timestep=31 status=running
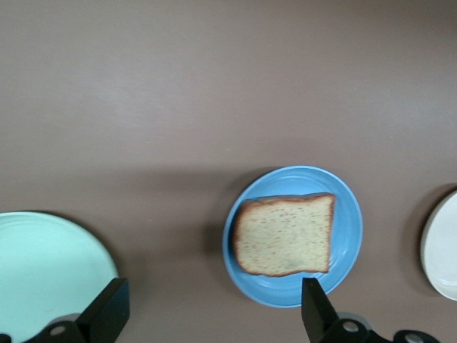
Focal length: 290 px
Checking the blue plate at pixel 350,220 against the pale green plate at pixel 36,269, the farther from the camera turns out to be the blue plate.
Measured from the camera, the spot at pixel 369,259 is 17.6 inches away.
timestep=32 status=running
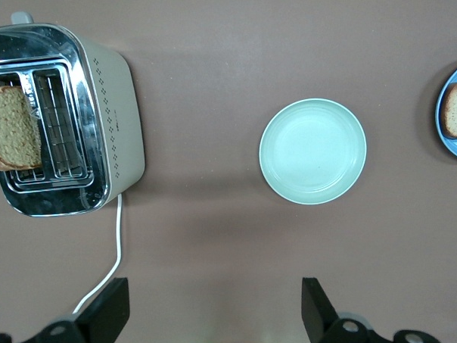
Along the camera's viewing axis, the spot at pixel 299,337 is 25.5 inches out.
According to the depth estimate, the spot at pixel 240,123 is 21.9 inches from the camera.
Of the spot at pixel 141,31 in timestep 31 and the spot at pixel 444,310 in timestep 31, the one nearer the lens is the spot at pixel 141,31 in timestep 31.
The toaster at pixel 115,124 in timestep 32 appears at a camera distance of 17.1 inches.
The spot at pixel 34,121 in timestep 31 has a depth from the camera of 13.0 inches.
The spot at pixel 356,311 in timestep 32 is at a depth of 24.8 inches.
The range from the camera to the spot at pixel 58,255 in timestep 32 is 24.6 inches.
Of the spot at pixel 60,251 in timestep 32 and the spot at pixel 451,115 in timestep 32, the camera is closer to the spot at pixel 451,115 in timestep 32.
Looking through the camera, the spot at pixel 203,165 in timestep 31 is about 14.8 inches away.
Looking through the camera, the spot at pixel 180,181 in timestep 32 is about 23.0 inches away.
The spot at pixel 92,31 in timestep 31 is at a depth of 13.0 inches.
